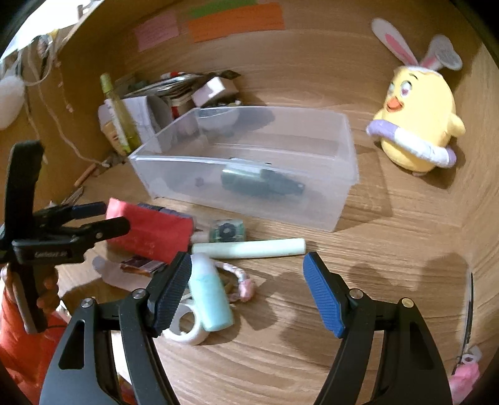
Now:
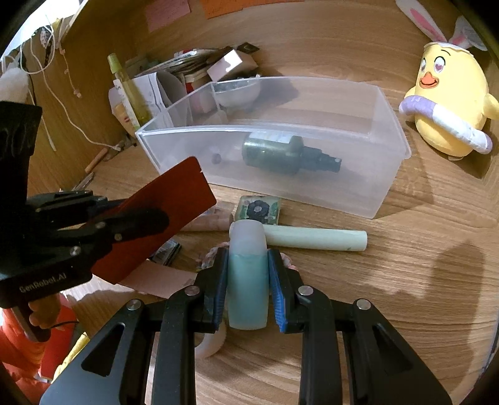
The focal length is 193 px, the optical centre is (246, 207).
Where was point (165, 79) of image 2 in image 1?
[153, 103]
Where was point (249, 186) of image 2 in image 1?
[225, 206]
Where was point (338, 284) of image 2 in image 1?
[301, 285]
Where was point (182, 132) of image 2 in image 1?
[170, 160]
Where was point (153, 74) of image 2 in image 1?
[142, 97]
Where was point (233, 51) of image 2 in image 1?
[216, 78]
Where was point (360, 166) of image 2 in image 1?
[315, 191]
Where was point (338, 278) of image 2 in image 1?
[300, 281]
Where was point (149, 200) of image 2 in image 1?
moved
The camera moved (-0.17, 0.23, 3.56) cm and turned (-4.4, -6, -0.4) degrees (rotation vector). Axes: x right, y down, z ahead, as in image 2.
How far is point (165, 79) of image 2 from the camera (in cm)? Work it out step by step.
Same point in image 1: (153, 103)
Lens distortion: too large to triangulate
Estimated depth ≈ 26.5 cm
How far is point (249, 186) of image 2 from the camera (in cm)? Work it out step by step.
Same point in image 1: (225, 206)
Lens distortion: small
Corrected for the turn = (225, 206) rotated by (4.4, 6, 0.4) degrees = (245, 191)
Shift in y = 191 − 186 = 5 px, too small to triangulate
Estimated depth ≈ 18.8 cm
